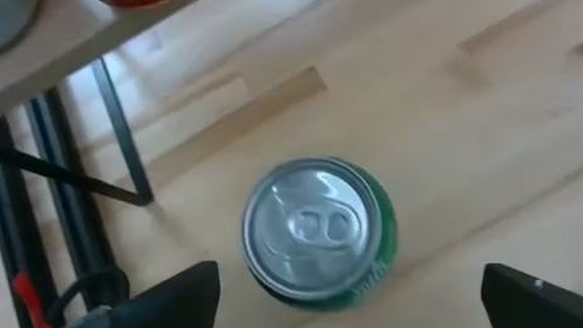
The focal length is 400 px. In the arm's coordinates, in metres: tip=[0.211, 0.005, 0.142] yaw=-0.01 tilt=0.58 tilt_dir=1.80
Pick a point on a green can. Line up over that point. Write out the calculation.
Green can: at (318, 232)
Where the gripper would land: (359, 283)
Offset right in the image ≈ -0.014 m
Offset up in the image ≈ 0.019 m
Image right, in the arm's axes = (cos(yaw), sin(yaw)) = (cos(-0.01), sin(-0.01)) = (1.000, -0.010)
Image up, in the arm's axes = (-sin(yaw), cos(yaw)) = (0.010, 1.000)
Move = offset right × image right + offset up × image up = -0.014 × (1.000, -0.010) + 0.019 × (0.010, 1.000) = (-0.014, 0.019) m
Target = tip + move = (0.211, 0.005) + (-0.014, 0.019) = (0.197, 0.024) m
Distance to move = √((-0.014)² + 0.019²) = 0.024 m
Lined up before the move (within 0.02 m)? 0.024 ≥ 0.02, so no
